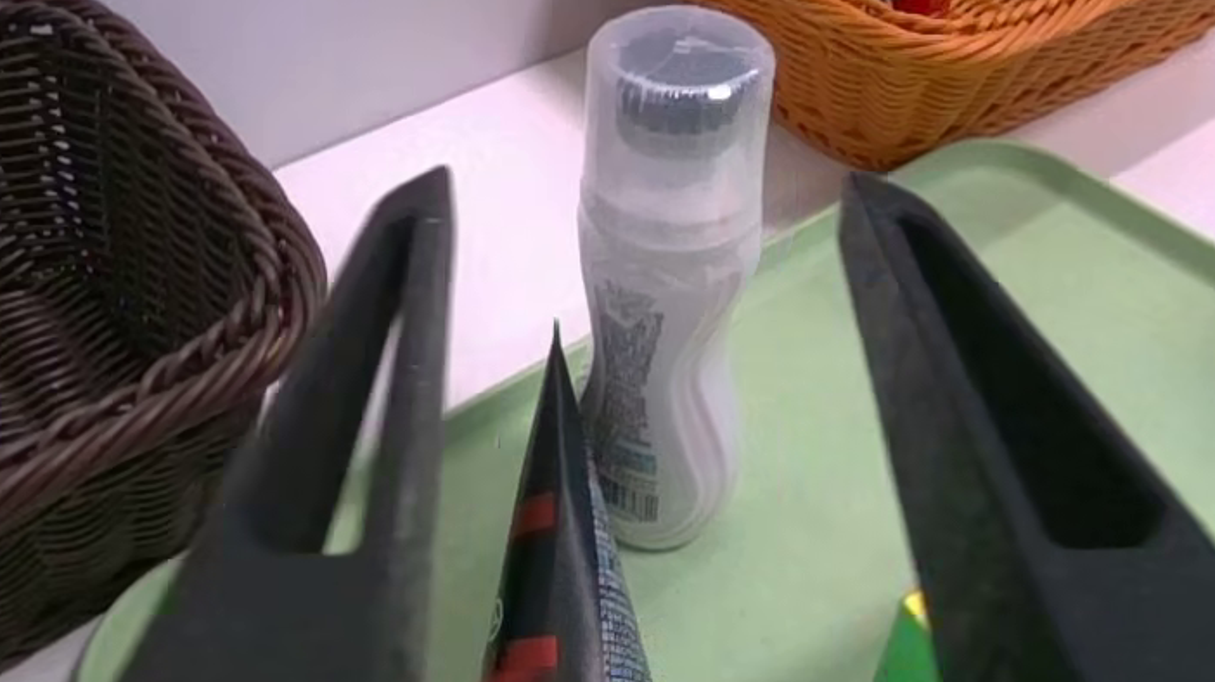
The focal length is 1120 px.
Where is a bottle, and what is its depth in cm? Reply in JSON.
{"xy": [682, 64], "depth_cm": 23.1}
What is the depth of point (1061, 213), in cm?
41.4
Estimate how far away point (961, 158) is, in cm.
43.2
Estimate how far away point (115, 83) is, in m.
0.333
